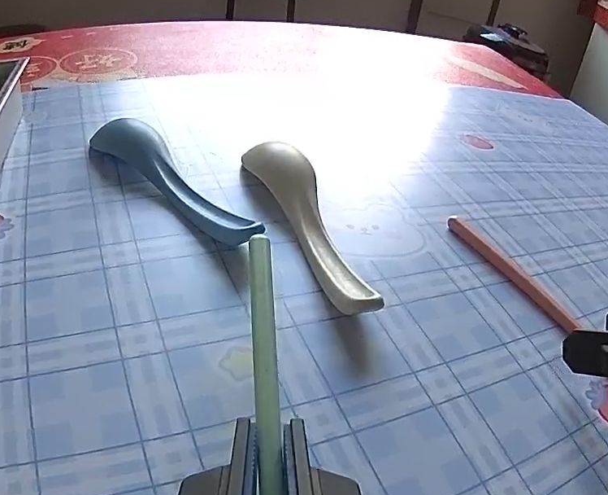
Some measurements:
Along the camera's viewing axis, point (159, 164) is twenty-five centimetres out.
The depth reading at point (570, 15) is one hundred sixty-eight centimetres.
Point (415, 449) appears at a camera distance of sixteen centimetres.
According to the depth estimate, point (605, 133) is fifty-three centimetres from the camera.
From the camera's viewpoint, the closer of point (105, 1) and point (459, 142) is point (459, 142).
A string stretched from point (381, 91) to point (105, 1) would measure ninety-seven centimetres.
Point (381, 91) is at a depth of forty-four centimetres.
